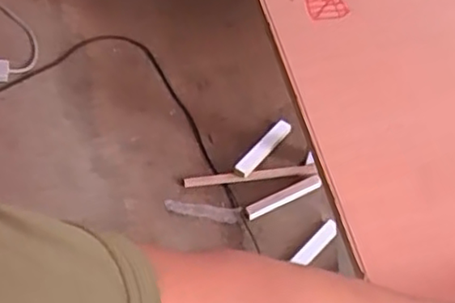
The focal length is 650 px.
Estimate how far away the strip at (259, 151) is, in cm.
155.9
